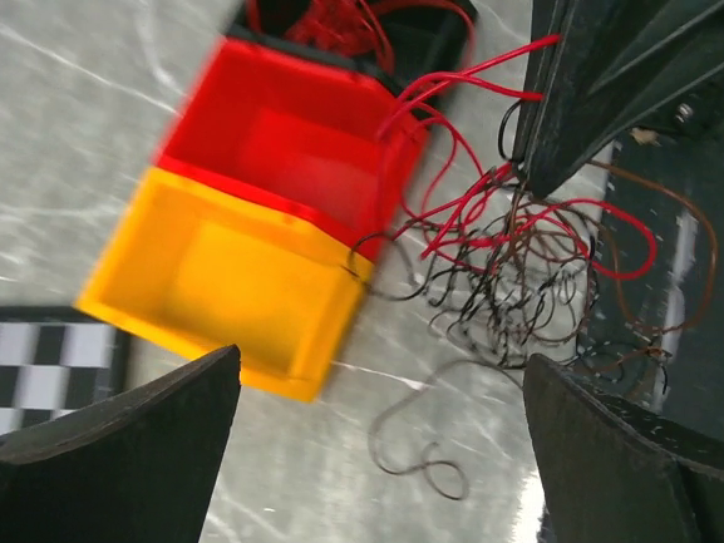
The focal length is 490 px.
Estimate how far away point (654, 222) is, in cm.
40.1
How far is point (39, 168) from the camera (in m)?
0.476
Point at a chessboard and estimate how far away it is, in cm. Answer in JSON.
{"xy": [63, 358], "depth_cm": 40.9}
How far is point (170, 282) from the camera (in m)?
0.431
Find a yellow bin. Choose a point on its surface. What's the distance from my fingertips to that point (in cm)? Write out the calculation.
Where the fingertips would meet: at (380, 362), depth ≈ 14.9 cm
Yellow bin: at (205, 270), depth ≈ 43.4 cm
Forward = object depth - fingertip depth = 43.4 - 14.9 = 28.5 cm
Right of the fingertips ≈ -16.6 cm
Down from the fingertips ≈ -4.8 cm
Straight-line distance = √(forward² + right² + down²) = √(28.5² + (-16.6)² + (-4.8)²) = 33.3 cm
